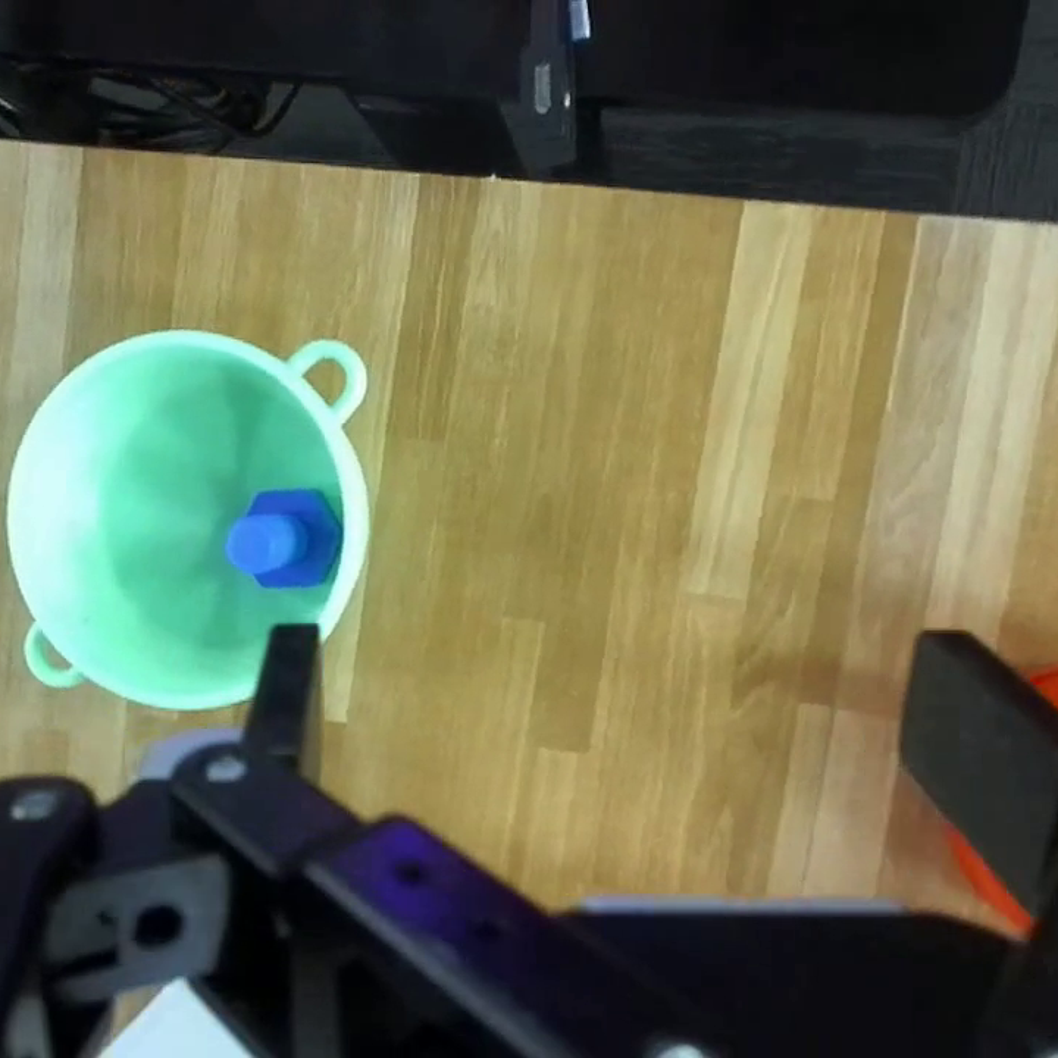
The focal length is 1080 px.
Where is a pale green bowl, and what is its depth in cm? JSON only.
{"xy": [125, 487], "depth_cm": 49.6}
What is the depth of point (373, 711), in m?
0.495
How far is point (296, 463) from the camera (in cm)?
48.7
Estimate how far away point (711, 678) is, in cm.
46.2
